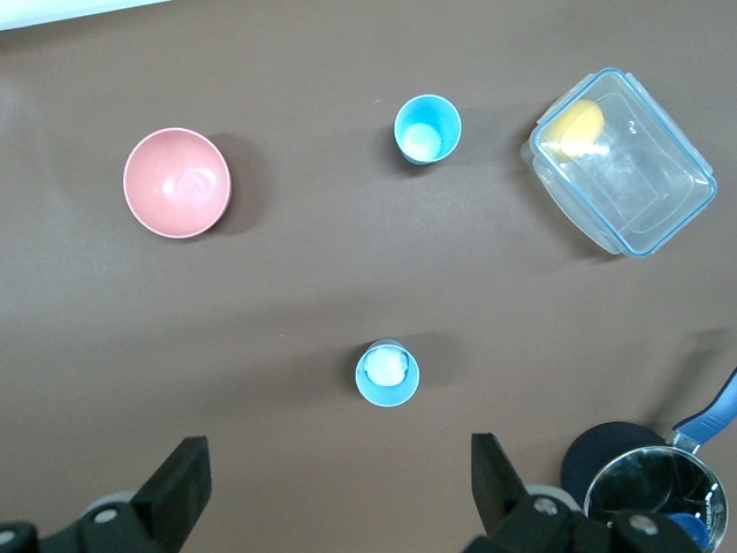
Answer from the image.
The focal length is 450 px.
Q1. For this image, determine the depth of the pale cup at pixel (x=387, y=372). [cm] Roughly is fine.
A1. Around 58 centimeters.

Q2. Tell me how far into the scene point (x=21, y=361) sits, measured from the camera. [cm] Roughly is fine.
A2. Around 62 centimeters.

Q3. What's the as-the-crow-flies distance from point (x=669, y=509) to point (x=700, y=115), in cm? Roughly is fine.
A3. Around 51 centimeters.

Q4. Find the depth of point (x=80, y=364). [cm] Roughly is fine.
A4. Around 62 centimeters.

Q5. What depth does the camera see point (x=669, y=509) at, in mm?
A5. Around 575 millimeters.

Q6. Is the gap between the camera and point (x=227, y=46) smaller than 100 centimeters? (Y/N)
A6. Y.

